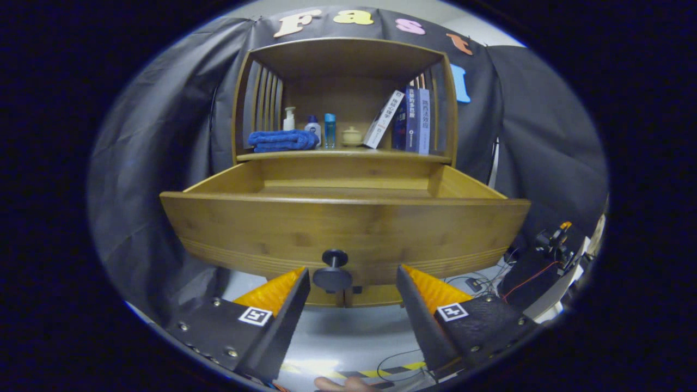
camera to the spot at pixel (x=278, y=228) distance pls
Use m. Just the number.
=> 0.165
Now determine: the small lidded jar at (x=352, y=135) or the folded blue towel at (x=283, y=140), which is farther from the camera?
=> small lidded jar
Depth reading at the wooden cabinet at (x=344, y=97), in m? Just the number.
=> 0.616
Which is closer to the camera if you compare the spot at pixel (x=288, y=293) and the spot at pixel (x=326, y=171)?
=> spot at pixel (x=288, y=293)
Give the 3D distance separating the wooden cabinet at (x=344, y=97) and the spot at pixel (x=478, y=244). Use m. Just the number.
=> 0.736
Roughly how much farther back than the spot at pixel (x=428, y=78) is the spot at pixel (x=365, y=106), in m? Just the number.
=> 0.236
what depth is the spot at pixel (x=264, y=230) at
Use m. Just the number.
=> 0.167
